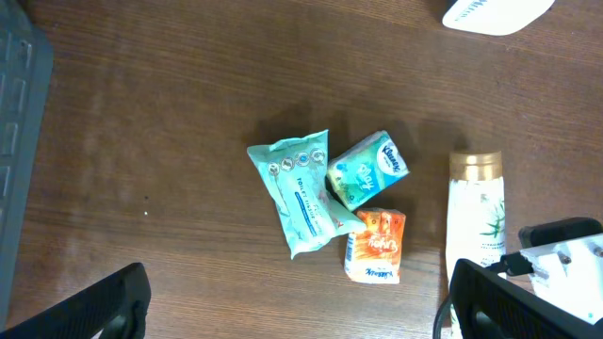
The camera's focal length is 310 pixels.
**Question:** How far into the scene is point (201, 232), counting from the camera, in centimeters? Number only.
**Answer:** 31.9

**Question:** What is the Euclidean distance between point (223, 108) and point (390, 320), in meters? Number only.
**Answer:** 0.299

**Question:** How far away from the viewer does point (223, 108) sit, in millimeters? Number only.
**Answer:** 316

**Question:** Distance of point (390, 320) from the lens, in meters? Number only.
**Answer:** 0.347

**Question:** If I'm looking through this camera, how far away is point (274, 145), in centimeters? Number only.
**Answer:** 29.9

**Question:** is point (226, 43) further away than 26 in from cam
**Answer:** no

